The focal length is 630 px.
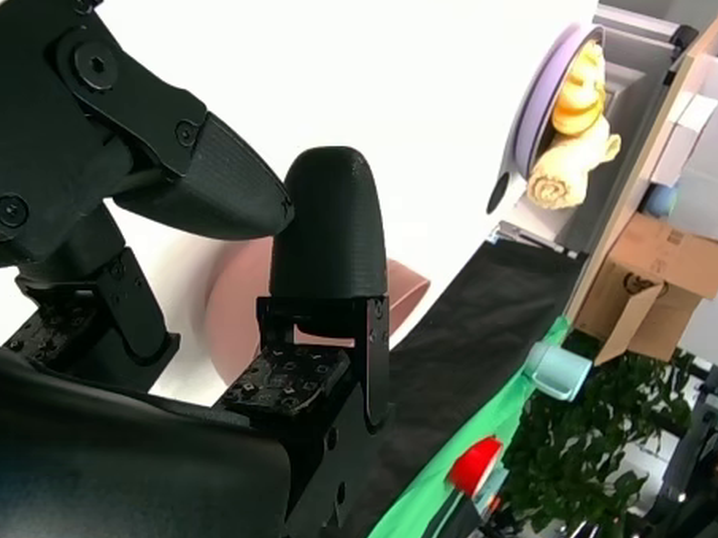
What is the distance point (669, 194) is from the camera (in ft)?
6.32

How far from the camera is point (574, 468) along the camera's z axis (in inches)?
154.29

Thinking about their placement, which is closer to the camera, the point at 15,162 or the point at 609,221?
the point at 15,162

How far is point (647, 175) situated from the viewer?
1.80 metres

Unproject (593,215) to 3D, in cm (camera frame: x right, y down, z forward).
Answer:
(60.4, -13.8, 169.0)

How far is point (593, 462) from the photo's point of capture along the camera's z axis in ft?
12.97

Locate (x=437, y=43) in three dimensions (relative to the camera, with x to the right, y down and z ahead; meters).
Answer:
(0.058, -0.169, 0.487)

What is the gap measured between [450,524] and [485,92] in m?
0.88

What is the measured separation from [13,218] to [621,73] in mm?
1838

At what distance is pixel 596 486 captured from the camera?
3901mm

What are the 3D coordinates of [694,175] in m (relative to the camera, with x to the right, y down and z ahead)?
(0.979, -0.272, 1.929)

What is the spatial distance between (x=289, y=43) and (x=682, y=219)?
1.99 m

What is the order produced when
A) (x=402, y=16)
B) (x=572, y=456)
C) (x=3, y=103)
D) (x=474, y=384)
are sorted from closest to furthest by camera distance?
(x=3, y=103), (x=402, y=16), (x=474, y=384), (x=572, y=456)

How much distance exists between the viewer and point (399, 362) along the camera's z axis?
3.315 feet

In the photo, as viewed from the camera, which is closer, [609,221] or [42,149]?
[42,149]

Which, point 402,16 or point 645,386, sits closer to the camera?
point 402,16

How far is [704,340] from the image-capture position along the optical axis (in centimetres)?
229.4

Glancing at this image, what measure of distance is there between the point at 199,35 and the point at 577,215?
5.148 ft

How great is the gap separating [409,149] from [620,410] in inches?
155.33

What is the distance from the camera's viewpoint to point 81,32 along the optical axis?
7.9cm

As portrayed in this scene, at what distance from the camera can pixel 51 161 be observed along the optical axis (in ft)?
0.25

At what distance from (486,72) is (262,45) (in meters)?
0.34

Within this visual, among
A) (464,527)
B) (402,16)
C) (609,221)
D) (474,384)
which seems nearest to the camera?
(402,16)
